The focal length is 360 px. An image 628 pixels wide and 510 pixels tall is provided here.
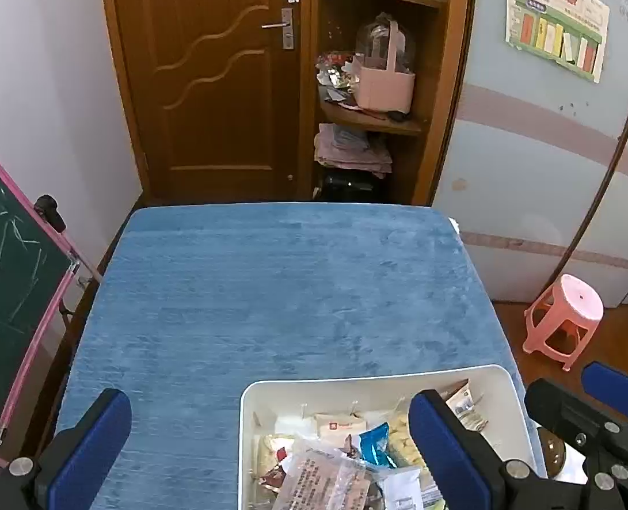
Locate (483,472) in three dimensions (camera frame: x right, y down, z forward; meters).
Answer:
(0.042, 0.049, 0.065)

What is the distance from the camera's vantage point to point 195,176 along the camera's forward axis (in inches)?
69.01

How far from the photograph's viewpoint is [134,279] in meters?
0.534

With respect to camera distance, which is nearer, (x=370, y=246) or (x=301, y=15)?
(x=370, y=246)

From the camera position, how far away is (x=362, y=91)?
3.394ft

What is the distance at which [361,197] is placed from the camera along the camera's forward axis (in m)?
1.363

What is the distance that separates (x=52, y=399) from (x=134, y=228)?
33.67 inches

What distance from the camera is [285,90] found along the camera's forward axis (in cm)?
147.0

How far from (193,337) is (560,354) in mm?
1451

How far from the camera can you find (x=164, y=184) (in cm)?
177.2

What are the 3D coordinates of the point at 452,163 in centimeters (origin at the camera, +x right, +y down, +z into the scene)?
(43.6, -29.0, 102.9)

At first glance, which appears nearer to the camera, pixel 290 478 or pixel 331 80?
pixel 290 478

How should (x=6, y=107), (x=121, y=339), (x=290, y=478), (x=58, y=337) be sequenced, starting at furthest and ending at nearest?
(x=58, y=337) > (x=6, y=107) > (x=121, y=339) > (x=290, y=478)

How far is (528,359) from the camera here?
1.258 meters

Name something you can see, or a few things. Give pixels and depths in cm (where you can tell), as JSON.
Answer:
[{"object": "table", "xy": [280, 297], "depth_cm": 53.1}, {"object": "white tray", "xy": [513, 395], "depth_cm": 34.2}, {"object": "pink stool", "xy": [565, 320]}, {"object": "brown door", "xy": [211, 49], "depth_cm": 131.4}]

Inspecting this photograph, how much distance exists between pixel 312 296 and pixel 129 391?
11.80 inches

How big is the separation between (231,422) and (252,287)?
0.721ft

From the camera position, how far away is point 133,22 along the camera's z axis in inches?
46.01
